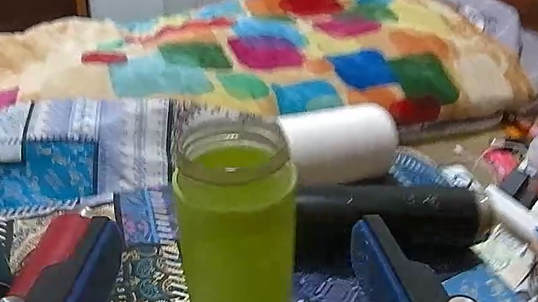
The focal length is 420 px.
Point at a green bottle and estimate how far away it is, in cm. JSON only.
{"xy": [235, 179], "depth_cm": 18.2}
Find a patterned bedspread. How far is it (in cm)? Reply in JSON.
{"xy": [379, 39], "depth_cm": 100.2}
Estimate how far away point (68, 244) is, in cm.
30.3
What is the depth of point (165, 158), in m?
0.642
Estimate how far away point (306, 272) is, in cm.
34.5
